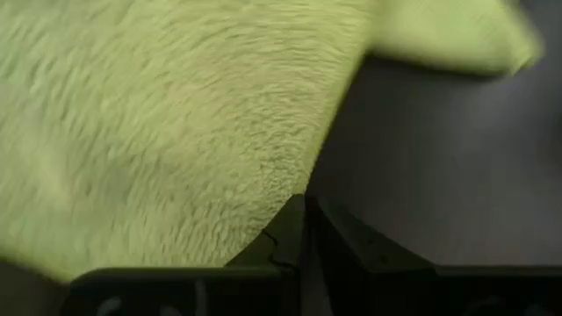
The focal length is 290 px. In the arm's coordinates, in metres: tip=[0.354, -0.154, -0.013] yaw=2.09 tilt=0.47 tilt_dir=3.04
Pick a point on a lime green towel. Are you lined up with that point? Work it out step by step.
Lime green towel: pixel (170, 95)
Spot straight below the gripper: (309, 210)
Error right in the picture ≈ -0.050 m
Error up in the picture ≈ 0.040 m
Picture right, in the arm's axes = (cos(yaw), sin(yaw)) = (cos(2.09), sin(2.09)) = (-0.496, 0.868)
Picture up, in the arm's axes = (-sin(yaw), cos(yaw)) = (-0.868, -0.496)
Move = error right × picture right + error up × picture up = -0.050 × (-0.496, 0.868) + 0.040 × (-0.868, -0.496) = (-0.010, -0.063) m
Target = tip + move = (0.354, -0.154) + (-0.010, -0.063) = (0.344, -0.217) m
Distance to move = √((-0.010)² + (-0.063)²) = 0.064 m
Lined up (within 0.02 m)? 0.064 ≥ 0.02, so no
